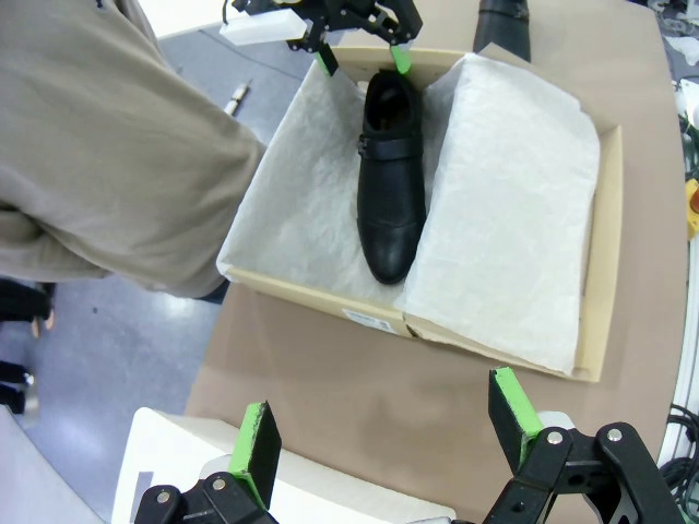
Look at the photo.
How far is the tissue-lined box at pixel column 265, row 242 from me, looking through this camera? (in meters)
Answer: 0.481 meters.
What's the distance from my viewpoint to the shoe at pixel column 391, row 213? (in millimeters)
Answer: 450 millimeters.
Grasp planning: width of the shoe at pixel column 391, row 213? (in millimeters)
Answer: 76 millimeters.
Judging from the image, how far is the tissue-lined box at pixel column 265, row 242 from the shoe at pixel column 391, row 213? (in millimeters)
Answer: 157 millimeters.
